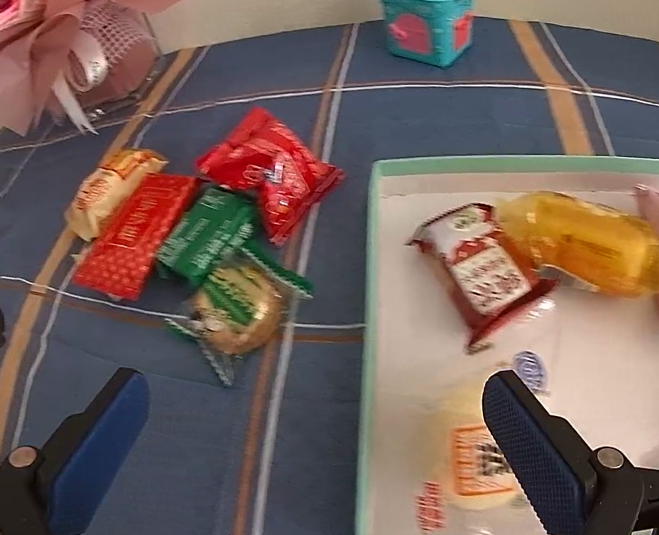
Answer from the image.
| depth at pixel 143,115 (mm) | 404 |
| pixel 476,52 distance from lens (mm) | 361 |
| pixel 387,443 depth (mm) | 189 |
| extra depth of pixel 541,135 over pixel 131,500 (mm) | 93 |
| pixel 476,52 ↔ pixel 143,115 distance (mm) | 377 |
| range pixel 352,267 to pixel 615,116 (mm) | 284 |
